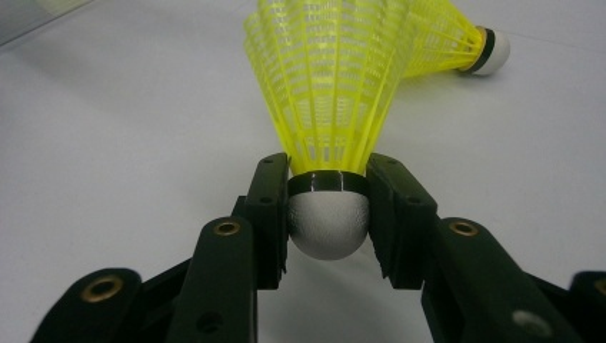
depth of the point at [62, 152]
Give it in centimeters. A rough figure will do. 18 cm
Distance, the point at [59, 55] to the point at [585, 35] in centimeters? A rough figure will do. 39 cm
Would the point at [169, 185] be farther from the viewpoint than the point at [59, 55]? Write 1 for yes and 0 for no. 0
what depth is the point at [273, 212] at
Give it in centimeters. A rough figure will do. 7 cm
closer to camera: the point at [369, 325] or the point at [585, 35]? the point at [369, 325]
